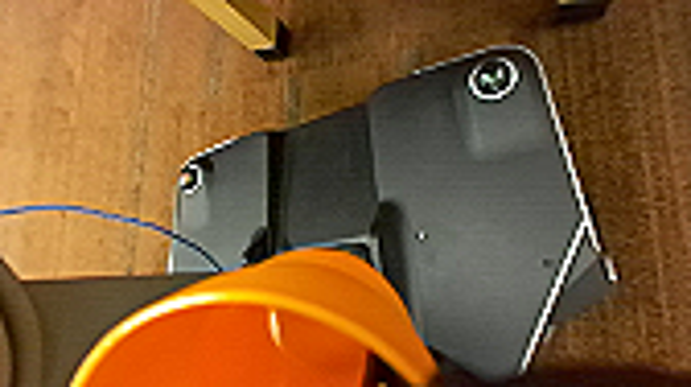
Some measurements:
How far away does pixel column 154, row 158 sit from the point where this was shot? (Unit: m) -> The camera sees pixel column 154, row 158 at a depth of 1.204m.
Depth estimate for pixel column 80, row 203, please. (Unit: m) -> Pixel column 80, row 203 appears at a camera distance of 1.358m.
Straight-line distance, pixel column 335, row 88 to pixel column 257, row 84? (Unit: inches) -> Measured in 3D, the distance from pixel column 335, row 88 to pixel column 257, row 84 is 10.2in.
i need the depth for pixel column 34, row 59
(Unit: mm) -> Seen from the camera, pixel column 34, row 59 lies at a depth of 1726mm.
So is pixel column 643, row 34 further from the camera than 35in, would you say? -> No
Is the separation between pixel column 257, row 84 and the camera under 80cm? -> No
